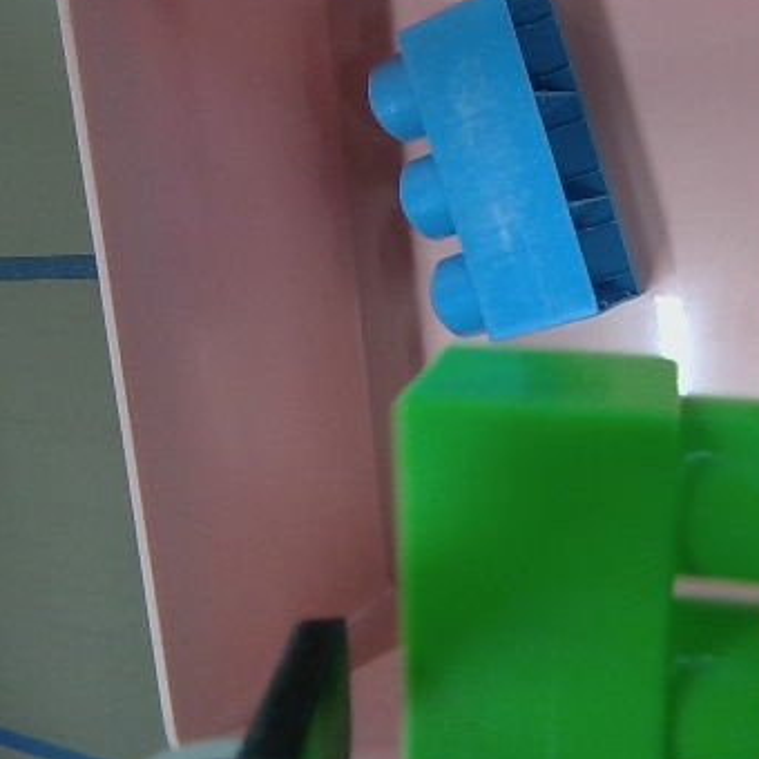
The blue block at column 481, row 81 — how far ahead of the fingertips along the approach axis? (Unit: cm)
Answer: 14.4 centimeters.
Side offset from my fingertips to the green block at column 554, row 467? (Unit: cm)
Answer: Left by 0.5 centimeters.
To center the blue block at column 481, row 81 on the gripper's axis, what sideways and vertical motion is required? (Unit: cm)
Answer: Left by 1.8 centimeters, up by 10.1 centimeters.
